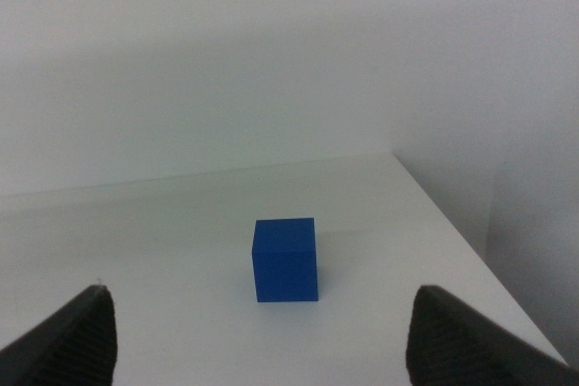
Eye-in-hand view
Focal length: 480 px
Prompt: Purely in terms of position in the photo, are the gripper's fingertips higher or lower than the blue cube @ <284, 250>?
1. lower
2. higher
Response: 1. lower

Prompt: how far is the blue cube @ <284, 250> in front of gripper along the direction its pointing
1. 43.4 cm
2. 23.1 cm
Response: 2. 23.1 cm

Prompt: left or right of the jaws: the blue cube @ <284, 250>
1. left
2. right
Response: 2. right

